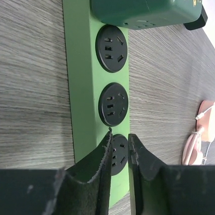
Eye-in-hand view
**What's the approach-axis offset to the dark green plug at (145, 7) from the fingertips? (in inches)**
Along the gripper's pointing direction, the dark green plug at (145, 7) lies ahead of the fingertips by 1.4 in.

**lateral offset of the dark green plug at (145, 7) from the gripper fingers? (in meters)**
In the left-right direction, the dark green plug at (145, 7) is displaced from the claw by 0.015 m to the right.

